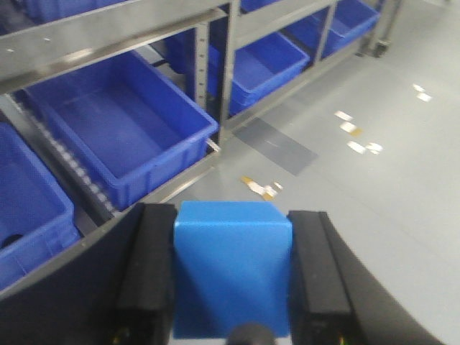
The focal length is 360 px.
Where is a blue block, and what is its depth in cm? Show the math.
Position in the image: (232, 246)
Edge pixels: (232, 202), (232, 328)
Apparent size = 328 − 202 = 126 px
Physical size ≈ 4.0 cm
Depth = focal length × physical size ÷ apparent size = 360 × 4.0 ÷ 126 = 11.4 cm
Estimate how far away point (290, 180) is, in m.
1.447
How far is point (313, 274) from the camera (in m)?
0.085
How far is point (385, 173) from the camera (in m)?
1.508
